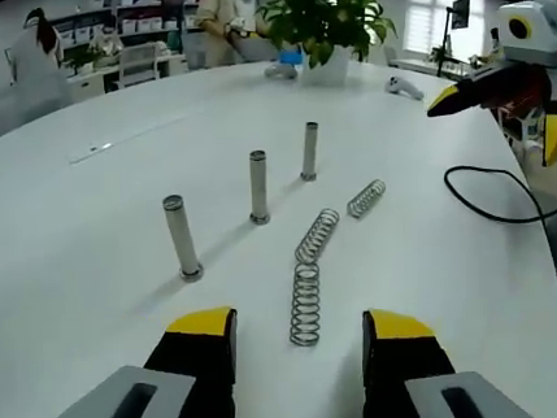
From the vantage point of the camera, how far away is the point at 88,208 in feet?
0.759

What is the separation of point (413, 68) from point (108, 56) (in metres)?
4.001

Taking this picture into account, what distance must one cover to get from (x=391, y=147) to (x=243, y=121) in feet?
0.793

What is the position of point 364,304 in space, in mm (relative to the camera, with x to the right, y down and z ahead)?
(50, 59, 153)

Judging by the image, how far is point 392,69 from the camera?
4.751 feet

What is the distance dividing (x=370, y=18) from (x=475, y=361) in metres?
0.823

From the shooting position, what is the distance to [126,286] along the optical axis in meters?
0.161

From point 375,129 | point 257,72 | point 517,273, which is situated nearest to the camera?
point 517,273

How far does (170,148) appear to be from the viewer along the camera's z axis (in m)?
0.348

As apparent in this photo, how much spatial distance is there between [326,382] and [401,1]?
616.2cm

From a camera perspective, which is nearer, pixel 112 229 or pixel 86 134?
pixel 112 229

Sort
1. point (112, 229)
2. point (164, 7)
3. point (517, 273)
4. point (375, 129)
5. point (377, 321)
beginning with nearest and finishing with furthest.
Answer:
1. point (377, 321)
2. point (517, 273)
3. point (112, 229)
4. point (375, 129)
5. point (164, 7)

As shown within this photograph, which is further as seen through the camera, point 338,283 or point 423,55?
point 423,55

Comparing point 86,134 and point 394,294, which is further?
point 86,134

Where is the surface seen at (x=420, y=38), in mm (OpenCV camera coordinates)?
(2714, -3314, 4061)

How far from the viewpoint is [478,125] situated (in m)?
0.504

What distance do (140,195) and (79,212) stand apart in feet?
0.233

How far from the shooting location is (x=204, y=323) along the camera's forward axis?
97 mm

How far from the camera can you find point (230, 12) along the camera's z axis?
1.198m

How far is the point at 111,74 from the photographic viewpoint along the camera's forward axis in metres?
2.224

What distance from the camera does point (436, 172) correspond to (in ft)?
0.971

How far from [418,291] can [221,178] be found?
0.699 feet

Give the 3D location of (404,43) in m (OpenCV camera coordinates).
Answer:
(2.448, -3.265, 4.287)
